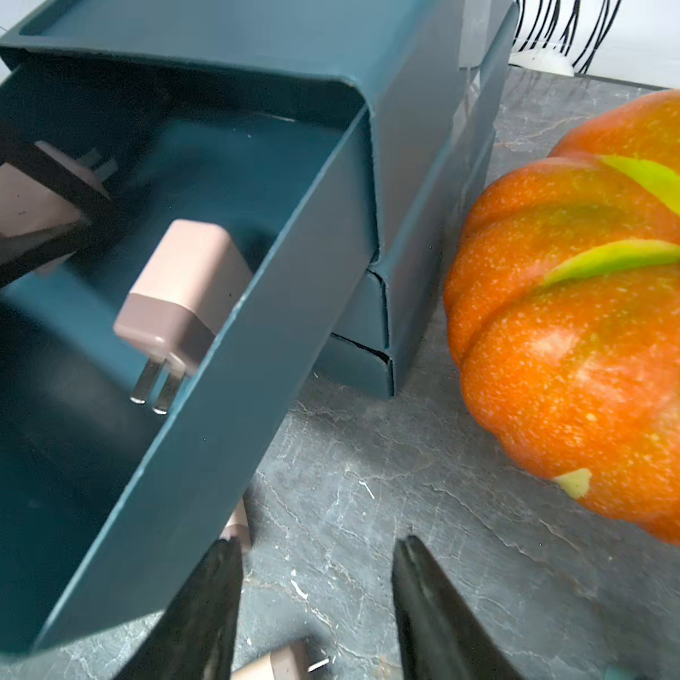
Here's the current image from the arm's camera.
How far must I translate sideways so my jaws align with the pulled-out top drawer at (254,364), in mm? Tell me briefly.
18 mm to the left or so.
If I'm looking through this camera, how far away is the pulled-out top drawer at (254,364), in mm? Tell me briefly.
Approximately 108 mm.
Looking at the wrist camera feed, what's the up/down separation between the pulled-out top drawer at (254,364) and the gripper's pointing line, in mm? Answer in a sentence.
I'd say 34 mm up.
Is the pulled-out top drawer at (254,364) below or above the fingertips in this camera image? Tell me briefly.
The pulled-out top drawer at (254,364) appears above the fingertips in the camera image.
